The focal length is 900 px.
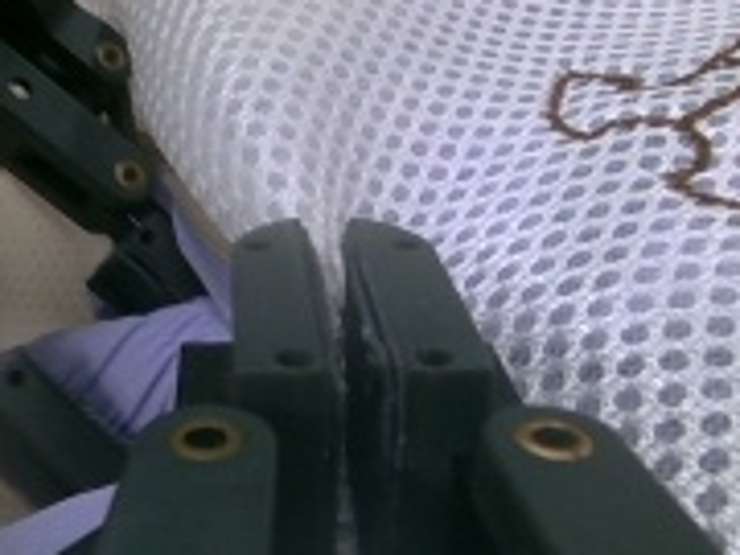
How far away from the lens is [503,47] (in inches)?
6.58

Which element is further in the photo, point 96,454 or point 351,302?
point 96,454

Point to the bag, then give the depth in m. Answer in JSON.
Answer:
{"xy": [709, 162], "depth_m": 0.131}

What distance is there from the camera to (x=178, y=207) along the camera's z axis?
15.8 centimetres

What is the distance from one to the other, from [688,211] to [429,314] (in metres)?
0.048

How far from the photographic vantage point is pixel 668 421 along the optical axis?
3.75 inches

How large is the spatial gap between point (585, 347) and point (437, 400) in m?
0.030

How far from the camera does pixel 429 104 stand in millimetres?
153

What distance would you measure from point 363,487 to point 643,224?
5.3 centimetres

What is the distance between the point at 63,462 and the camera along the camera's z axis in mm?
119

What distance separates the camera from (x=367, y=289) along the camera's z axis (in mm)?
91

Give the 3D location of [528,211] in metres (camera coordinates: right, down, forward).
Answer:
(0.021, -0.009, 0.127)

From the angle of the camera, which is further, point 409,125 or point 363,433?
point 409,125

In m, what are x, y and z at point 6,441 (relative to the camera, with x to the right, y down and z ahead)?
(-0.051, 0.023, 0.120)

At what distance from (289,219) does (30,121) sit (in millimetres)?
63

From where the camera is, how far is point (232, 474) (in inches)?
2.59

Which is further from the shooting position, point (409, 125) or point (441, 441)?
point (409, 125)

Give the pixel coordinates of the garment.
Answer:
(137,347)

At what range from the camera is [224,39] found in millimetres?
143
